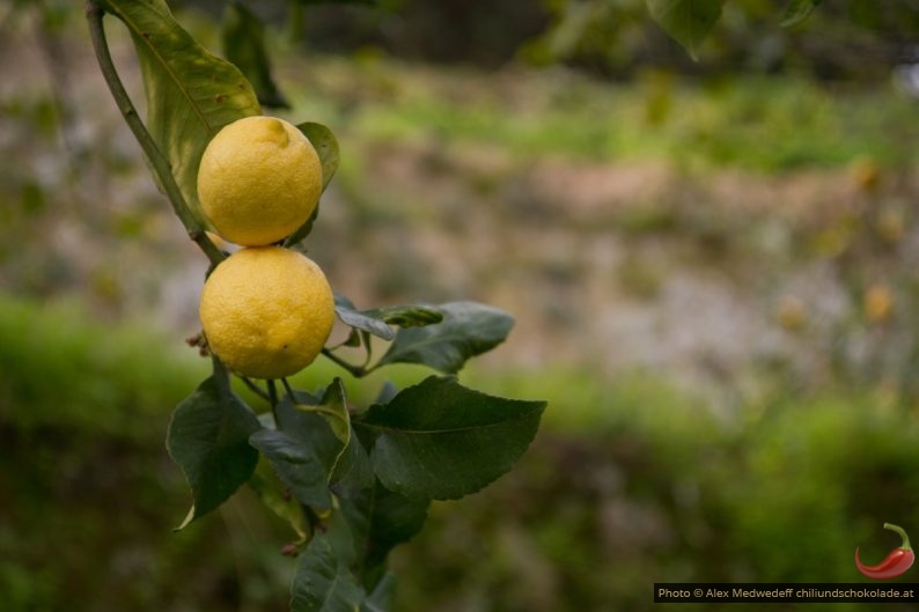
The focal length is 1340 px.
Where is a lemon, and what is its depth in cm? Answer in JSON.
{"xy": [266, 311], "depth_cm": 64.4}
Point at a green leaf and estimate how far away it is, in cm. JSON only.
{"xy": [447, 439], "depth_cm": 67.2}
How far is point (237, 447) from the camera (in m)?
0.699
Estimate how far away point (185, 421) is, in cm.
68.9
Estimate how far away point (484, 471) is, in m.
0.662
